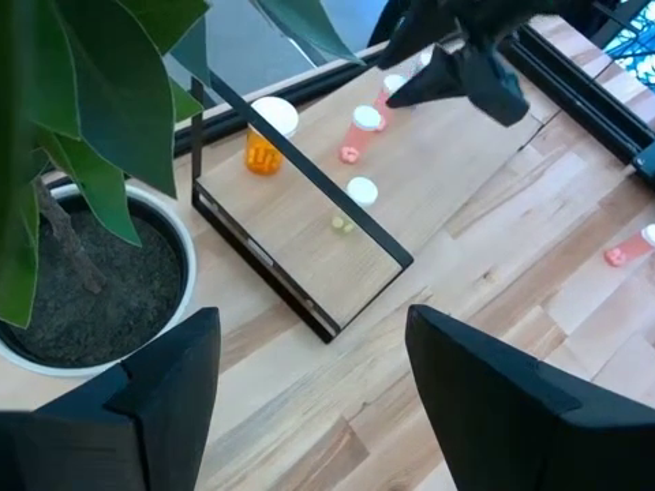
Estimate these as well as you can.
Question: If I widen the canvas only on the side opposite where the bottle at 367,116 lies relative to the gripper, do I extend the left or right edge?
Answer: Left.

Question: Suppose a fan blew on the white pot at 6,349 from the side that faces away from the centre of the picture. Which way would it get pushed, left or right?
Answer: Right.

Question: Which thirds line could the white pot at 6,349 reach without crossing the centre of the frame: left or right?
Answer: Left.

